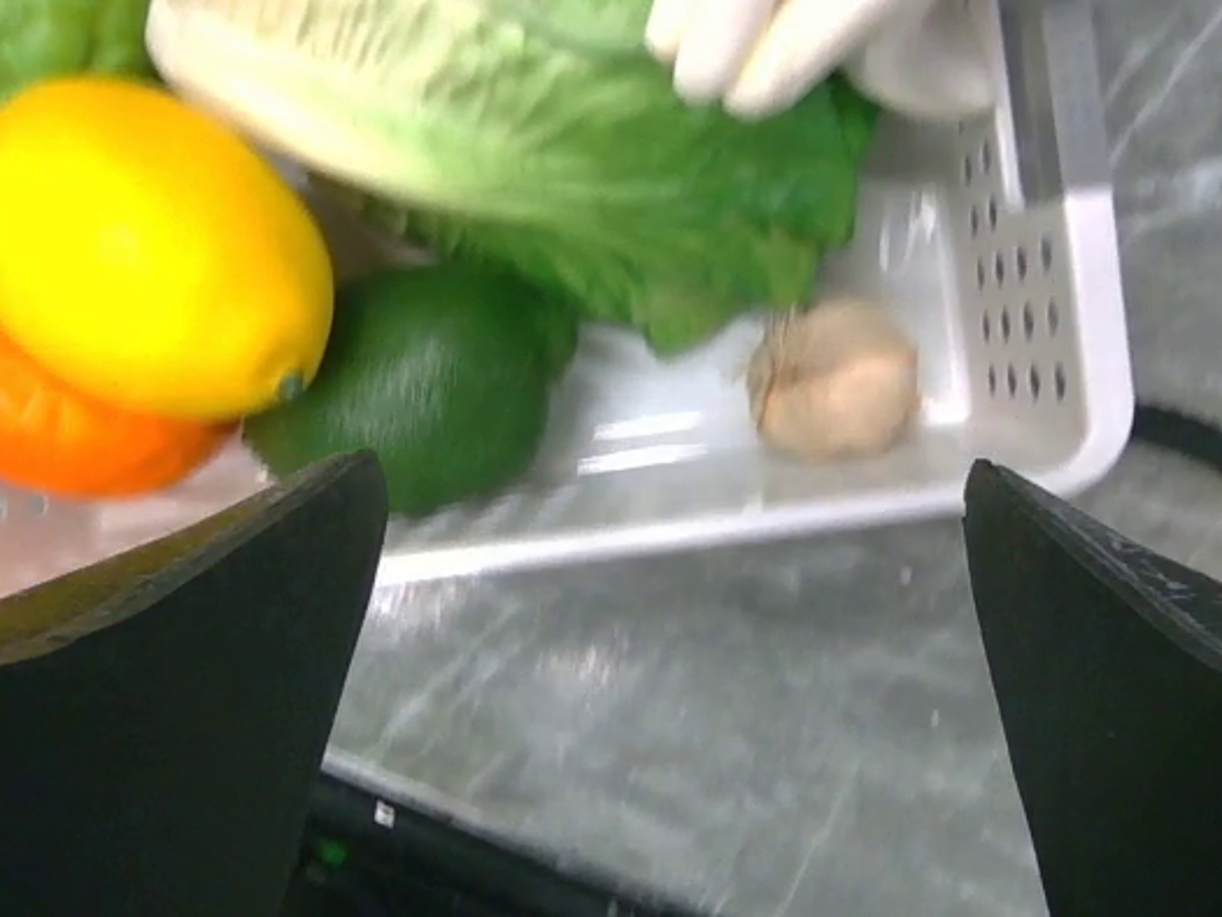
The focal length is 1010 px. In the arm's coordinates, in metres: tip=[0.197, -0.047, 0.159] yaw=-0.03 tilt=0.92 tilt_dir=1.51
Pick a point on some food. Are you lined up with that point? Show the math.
Food: pixel (138, 243)
Spot straight below the gripper: (669, 440)
Offset right in the image ~ -0.102 m
Offset up in the image ~ 0.041 m
Image right, in the arm's axes = (cos(yaw), sin(yaw)) = (cos(-0.03), sin(-0.03)) = (1.000, -0.030)
Image up, in the arm's axes = (-sin(yaw), cos(yaw)) = (0.030, 1.000)
Move = offset right * image right + offset up * image up = -0.102 * (1.000, -0.030) + 0.041 * (0.030, 1.000) = (-0.101, 0.044) m
New position = tip + move = (0.197, -0.047) + (-0.101, 0.044) = (0.096, -0.003) m
Distance to move = sqrt((-0.101)**2 + 0.044**2) = 0.110 m
Lined up (within 0.02 m)? 0.110 >= 0.02, so no
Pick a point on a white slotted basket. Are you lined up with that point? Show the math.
White slotted basket: pixel (981, 252)
Spot straight below the gripper: (669, 440)
Offset right in the image ~ 0.083 m
Offset up in the image ~ 0.054 m
Image right, in the arm's axes = (cos(yaw), sin(yaw)) = (cos(-0.03), sin(-0.03)) = (1.000, -0.030)
Image up, in the arm's axes = (-sin(yaw), cos(yaw)) = (0.030, 1.000)
Move = offset right * image right + offset up * image up = 0.083 * (1.000, -0.030) + 0.054 * (0.030, 1.000) = (0.085, 0.052) m
New position = tip + move = (0.197, -0.047) + (0.085, 0.052) = (0.282, 0.005) m
Distance to move = sqrt(0.085**2 + 0.052**2) = 0.100 m
Lined up (within 0.02 m)? 0.100 >= 0.02, so no
